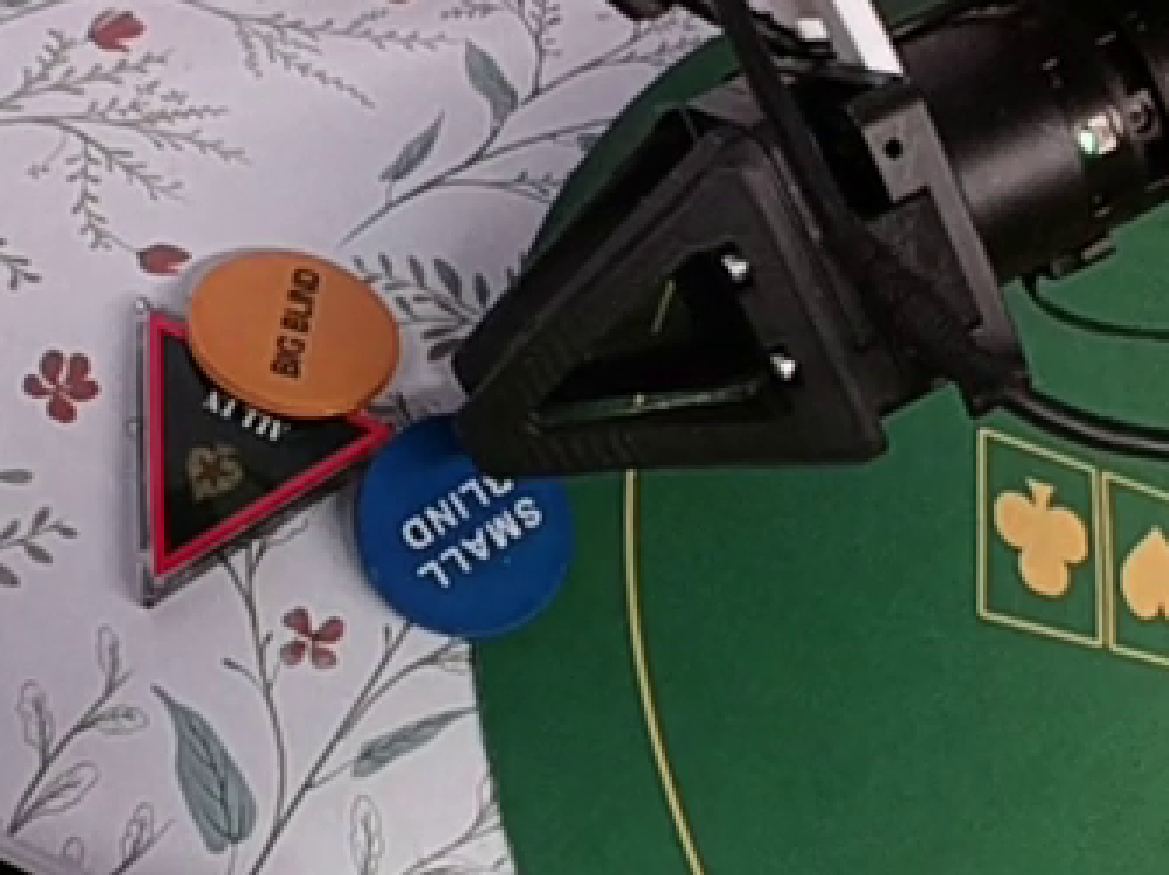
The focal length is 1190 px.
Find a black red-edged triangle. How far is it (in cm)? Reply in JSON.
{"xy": [232, 467], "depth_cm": 23.7}
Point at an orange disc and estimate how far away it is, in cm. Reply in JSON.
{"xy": [295, 337], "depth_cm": 25.0}
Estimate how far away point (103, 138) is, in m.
0.263
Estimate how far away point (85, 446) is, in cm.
23.7
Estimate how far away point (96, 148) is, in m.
0.261
